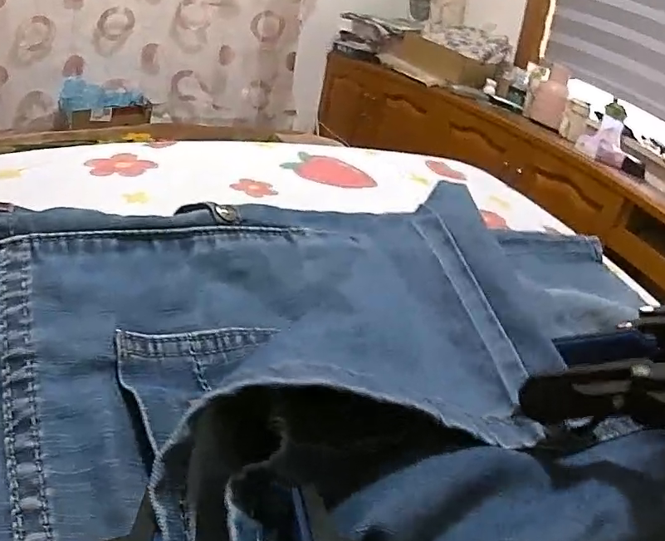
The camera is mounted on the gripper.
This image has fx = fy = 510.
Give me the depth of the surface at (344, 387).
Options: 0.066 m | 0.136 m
0.136 m
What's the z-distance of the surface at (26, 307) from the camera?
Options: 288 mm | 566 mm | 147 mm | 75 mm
147 mm
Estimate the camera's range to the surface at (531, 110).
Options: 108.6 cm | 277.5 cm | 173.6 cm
173.6 cm
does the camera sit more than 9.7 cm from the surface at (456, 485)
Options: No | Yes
Yes
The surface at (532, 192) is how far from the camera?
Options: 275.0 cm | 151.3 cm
151.3 cm
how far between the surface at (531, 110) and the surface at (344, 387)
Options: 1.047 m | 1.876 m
1.876 m
